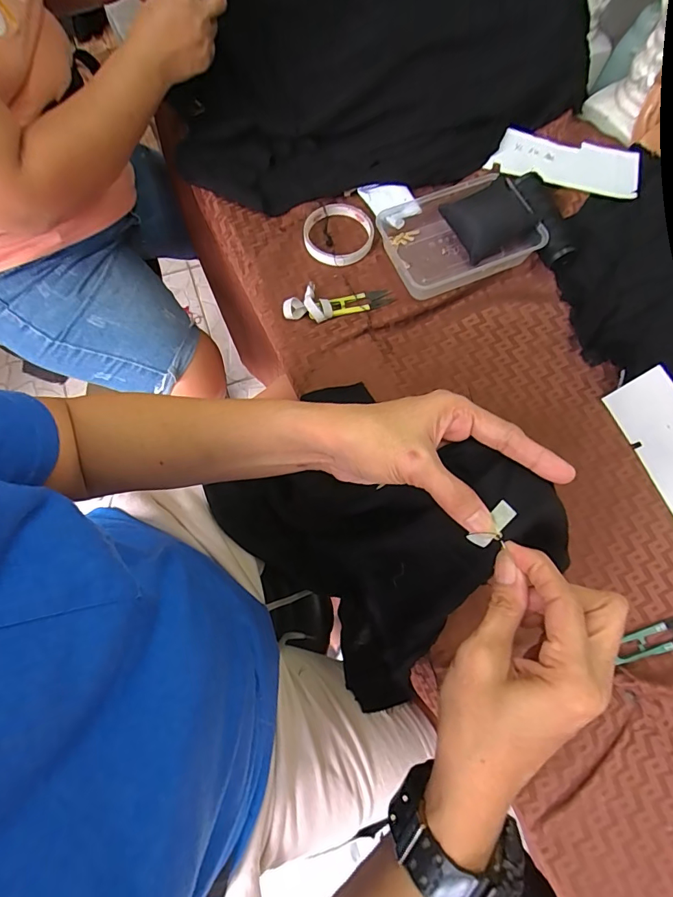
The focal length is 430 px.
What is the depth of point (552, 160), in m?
0.530
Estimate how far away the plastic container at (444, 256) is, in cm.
50.1
